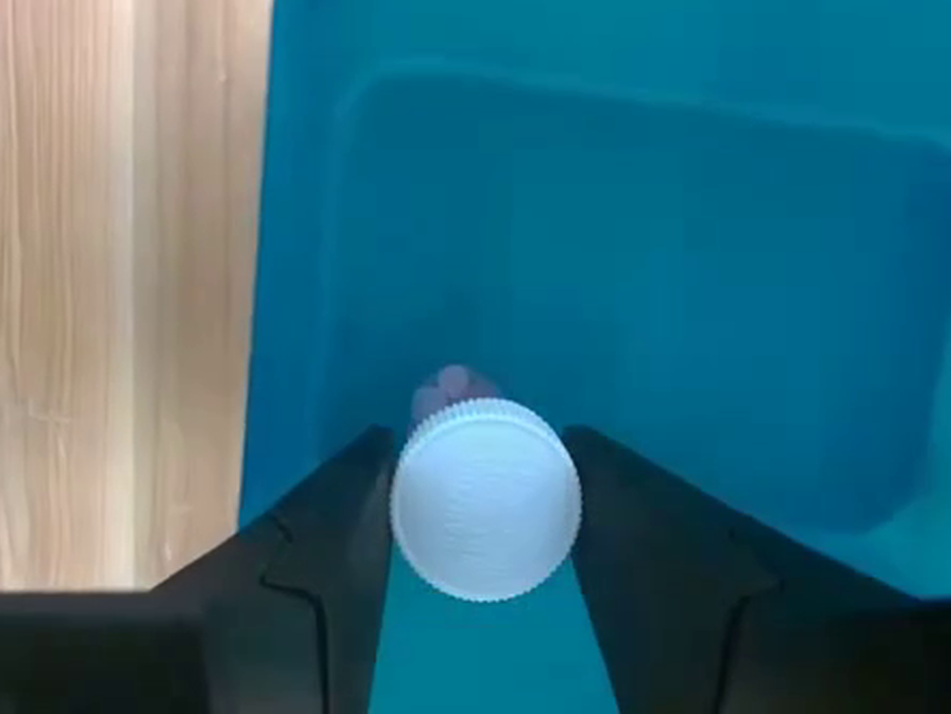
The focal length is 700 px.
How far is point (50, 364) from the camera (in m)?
0.162
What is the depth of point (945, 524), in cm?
18.0
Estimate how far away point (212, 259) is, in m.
0.162
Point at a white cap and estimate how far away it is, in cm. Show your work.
Location: (488, 503)
Edge pixels: (486, 400), (486, 599)
Size in pixels = 599 - 400 = 199 px
True size ~ 2.6 cm
Distance = focal length * true size / size in pixels = 700 * 2.6 / 199 = 9.1 cm
